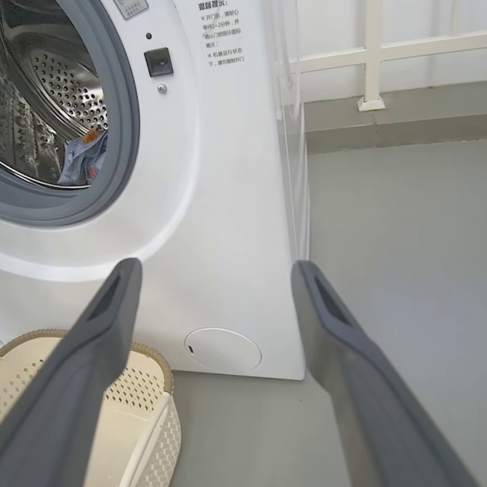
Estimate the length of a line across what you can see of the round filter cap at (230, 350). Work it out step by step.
Physical size ≈ 9.7 cm
Endpoints: (186, 348), (260, 353)
Size in the image = sqrt((260 - 186)^2 + (353 - 348)^2) = 74 px
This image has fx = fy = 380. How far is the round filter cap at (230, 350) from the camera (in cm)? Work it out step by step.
Distance from the camera = focal length * physical size / size in the image = 380 * 9.7 / 74 = 49.8 cm
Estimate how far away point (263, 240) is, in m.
0.375
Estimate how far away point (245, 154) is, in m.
0.329
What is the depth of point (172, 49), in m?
0.307
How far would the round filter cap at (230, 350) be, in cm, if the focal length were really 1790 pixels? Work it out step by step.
Distance from the camera = focal length * physical size / size in the image = 1790 * 9.7 / 74 = 234.6 cm
